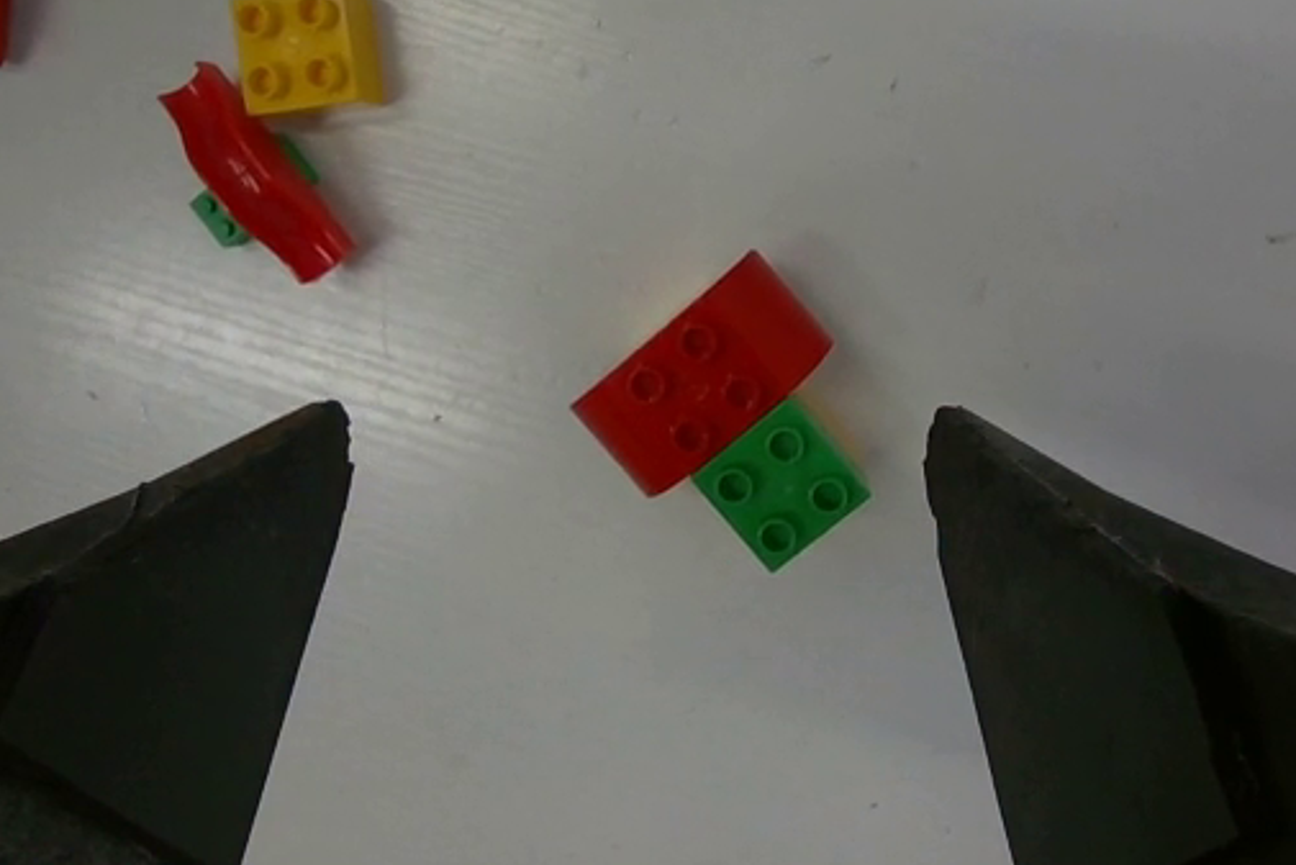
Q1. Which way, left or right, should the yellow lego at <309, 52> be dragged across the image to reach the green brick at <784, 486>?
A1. Right

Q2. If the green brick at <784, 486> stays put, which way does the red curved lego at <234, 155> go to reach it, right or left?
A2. Right

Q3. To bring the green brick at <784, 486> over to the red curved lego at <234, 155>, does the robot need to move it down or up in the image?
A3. Up

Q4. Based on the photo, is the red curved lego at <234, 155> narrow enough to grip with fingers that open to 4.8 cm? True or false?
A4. True

